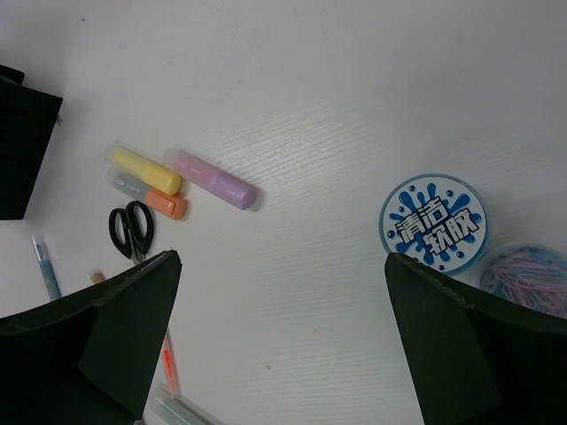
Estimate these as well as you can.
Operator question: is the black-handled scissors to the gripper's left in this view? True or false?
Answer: True.
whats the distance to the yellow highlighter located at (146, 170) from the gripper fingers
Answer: 11 inches.
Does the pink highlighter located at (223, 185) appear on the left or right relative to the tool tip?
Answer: Left.
